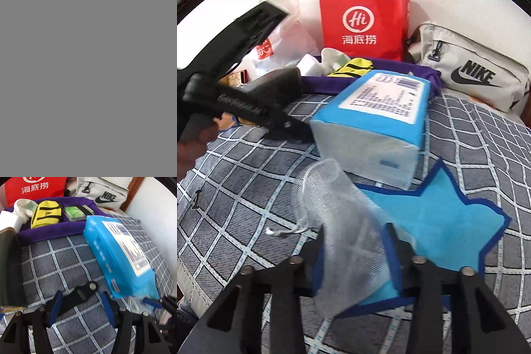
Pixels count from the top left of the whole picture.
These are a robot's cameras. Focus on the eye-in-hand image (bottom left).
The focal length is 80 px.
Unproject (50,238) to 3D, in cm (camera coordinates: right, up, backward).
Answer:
(-7.7, 5.7, -15.3)

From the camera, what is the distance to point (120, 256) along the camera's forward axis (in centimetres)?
11.2

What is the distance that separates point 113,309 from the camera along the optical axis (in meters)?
0.074

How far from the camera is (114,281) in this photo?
128 mm

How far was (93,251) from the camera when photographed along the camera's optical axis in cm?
16.6

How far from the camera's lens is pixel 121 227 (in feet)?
0.510

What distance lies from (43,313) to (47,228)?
0.451 feet

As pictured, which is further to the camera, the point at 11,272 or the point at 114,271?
the point at 114,271

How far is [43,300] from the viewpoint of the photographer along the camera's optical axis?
0.103m

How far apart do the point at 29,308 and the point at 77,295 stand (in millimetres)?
80

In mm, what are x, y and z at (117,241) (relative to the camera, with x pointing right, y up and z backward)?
(47, 39, -124)

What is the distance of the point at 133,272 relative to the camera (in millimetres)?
105

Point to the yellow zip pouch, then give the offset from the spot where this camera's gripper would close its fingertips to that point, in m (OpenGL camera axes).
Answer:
(46, 214), offset (-0.089, 0.172, -0.030)

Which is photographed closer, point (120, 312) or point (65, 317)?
point (120, 312)

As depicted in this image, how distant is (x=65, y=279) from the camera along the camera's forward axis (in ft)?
0.424

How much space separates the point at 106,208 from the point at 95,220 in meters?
0.314

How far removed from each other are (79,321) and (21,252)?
16.1 cm
